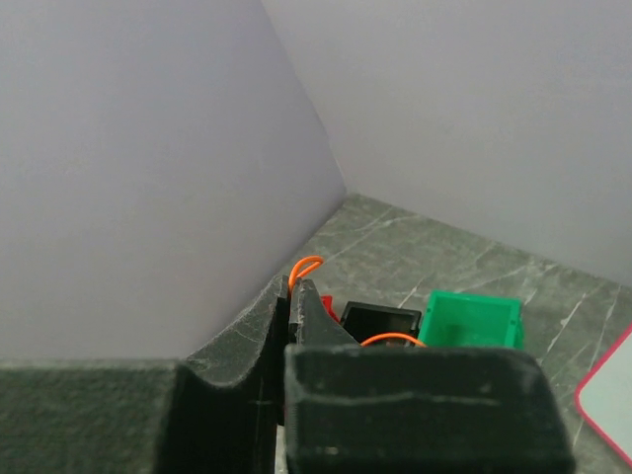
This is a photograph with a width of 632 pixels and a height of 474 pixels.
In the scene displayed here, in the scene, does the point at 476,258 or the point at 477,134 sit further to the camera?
the point at 476,258

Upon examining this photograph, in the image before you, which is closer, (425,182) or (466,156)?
(466,156)

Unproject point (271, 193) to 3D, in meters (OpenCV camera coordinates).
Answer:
(-0.091, -0.089, 0.863)

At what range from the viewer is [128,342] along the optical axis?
755mm

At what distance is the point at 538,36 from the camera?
17.67 inches

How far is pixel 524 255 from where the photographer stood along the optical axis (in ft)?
2.284

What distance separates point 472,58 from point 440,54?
4.5 cm

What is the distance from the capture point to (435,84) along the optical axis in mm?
595

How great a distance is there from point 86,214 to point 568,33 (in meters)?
0.663

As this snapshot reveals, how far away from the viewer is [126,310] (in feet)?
2.410

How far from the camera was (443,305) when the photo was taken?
0.623m

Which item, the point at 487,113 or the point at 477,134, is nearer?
the point at 487,113

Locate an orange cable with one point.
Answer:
(305,265)

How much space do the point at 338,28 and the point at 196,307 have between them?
1.825 ft

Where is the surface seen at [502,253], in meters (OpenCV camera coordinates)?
(0.311, 0.027, 0.717)

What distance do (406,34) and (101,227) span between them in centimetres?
53.2

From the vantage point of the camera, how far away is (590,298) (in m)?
0.608

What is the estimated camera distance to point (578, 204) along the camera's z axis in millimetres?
567
